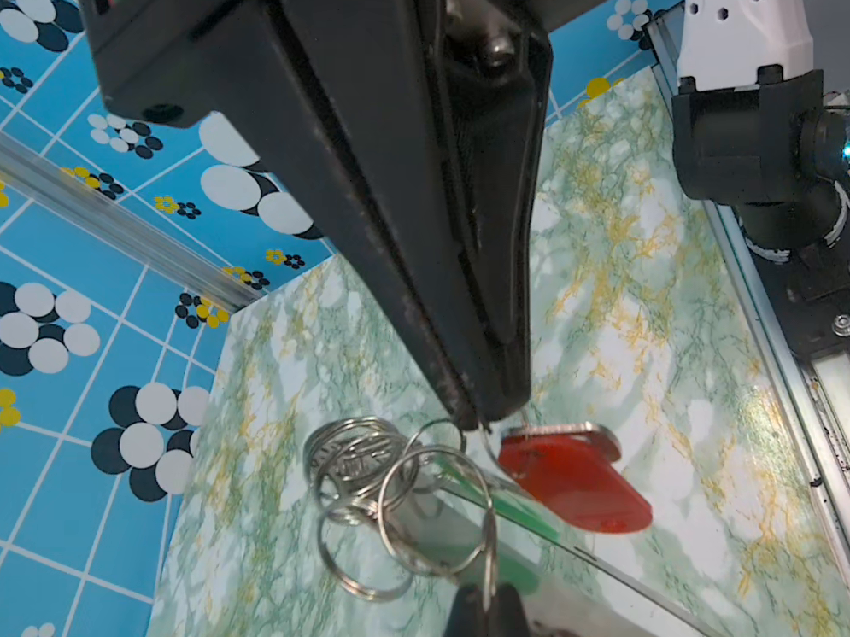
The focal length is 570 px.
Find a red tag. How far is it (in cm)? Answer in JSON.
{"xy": [576, 489], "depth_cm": 11.9}
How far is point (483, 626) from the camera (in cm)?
8.1
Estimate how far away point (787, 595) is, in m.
0.33
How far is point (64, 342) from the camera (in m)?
0.72
